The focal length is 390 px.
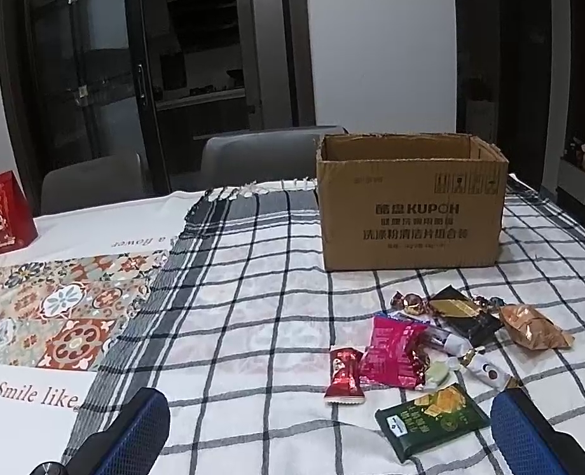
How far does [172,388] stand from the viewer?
352 millimetres

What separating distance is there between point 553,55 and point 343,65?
189.1 centimetres

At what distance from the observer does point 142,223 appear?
2.558 ft

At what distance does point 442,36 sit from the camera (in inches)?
53.66

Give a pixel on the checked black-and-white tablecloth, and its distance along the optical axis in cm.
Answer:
(271, 458), 27.2 cm

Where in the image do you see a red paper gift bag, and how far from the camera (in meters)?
(2, 218), 0.745 meters

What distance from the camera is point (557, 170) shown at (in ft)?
7.623

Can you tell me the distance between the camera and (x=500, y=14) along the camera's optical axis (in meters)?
2.839

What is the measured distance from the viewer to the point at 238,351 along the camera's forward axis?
39.3 centimetres

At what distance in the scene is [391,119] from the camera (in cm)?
154.4

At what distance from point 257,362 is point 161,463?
14.3 centimetres

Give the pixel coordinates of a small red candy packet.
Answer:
[344,374]

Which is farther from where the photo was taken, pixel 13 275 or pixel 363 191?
pixel 13 275

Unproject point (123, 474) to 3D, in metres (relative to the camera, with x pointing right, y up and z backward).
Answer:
(-0.042, -0.054, -0.074)

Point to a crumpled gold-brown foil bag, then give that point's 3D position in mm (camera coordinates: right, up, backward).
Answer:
(533,328), at (229, -82, -314)

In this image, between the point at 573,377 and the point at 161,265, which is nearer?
the point at 573,377

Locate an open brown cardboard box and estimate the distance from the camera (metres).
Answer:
(409,208), 0.456 metres

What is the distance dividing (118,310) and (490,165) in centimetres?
51.0

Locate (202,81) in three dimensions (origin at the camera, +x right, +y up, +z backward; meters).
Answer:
(-0.929, 1.589, -3.691)

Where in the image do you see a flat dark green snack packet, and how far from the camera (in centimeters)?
(432, 421), 27.0 centimeters

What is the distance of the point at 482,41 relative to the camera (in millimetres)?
3073

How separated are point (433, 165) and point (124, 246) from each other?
21.62 inches

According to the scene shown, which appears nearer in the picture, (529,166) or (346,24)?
(346,24)
